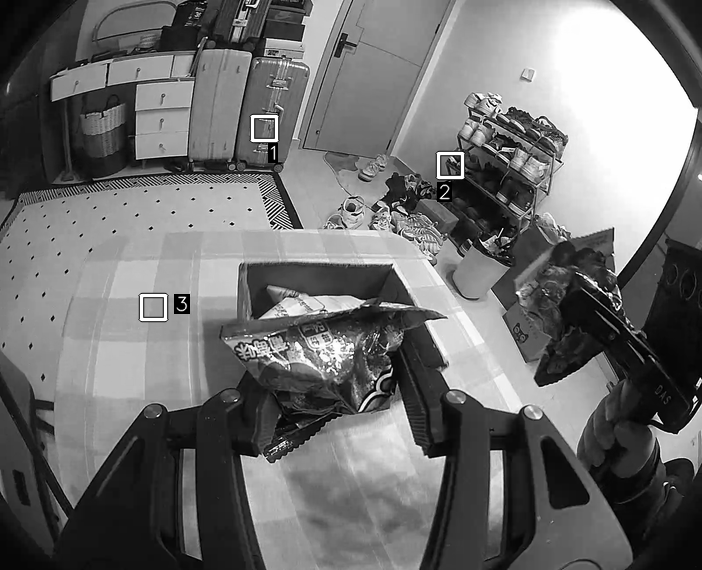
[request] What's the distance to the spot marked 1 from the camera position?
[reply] 1.8 meters or so.
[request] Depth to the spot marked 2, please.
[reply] It's roughly 2.1 meters from the lens.
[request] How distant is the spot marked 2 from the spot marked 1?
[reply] It's about 1.6 meters.
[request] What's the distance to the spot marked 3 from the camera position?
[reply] 0.4 meters, roughly.
